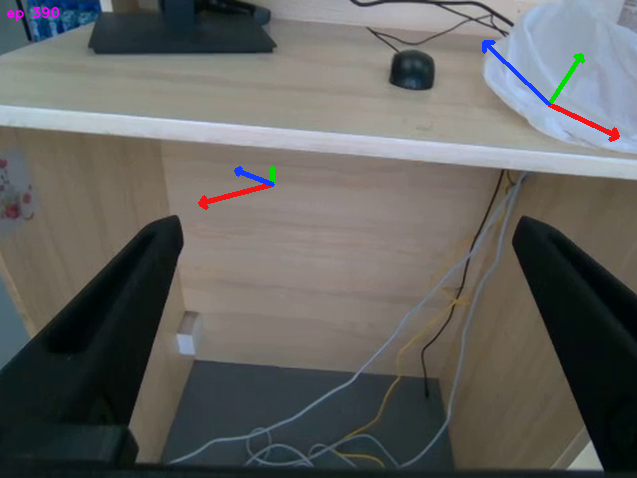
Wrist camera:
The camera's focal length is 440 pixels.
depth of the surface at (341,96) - 47.0 centimeters
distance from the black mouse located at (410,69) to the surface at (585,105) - 19.2 centimeters
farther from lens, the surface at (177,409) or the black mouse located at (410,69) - The surface at (177,409)
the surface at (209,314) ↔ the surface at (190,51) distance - 82.9 centimeters
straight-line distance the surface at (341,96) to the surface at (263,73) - 10.9 centimeters
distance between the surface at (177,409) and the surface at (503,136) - 116.1 centimeters
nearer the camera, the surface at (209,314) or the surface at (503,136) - The surface at (503,136)
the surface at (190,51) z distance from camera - 56.1 centimeters
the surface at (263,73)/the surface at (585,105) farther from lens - The surface at (263,73)
